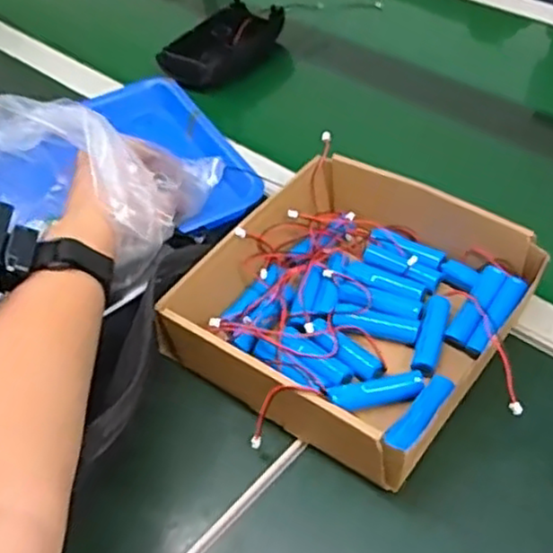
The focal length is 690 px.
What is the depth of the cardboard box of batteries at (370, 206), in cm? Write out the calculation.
Opposite edges: (233, 228), (475, 380)
Actual size ~ 21.5 cm
Size in the image = sqrt((475 - 233)**2 + (380 - 228)**2) = 286 px
Distance from the camera = focal length * actual size / size in the image = 690 * 21.5 / 286 = 51.9 cm
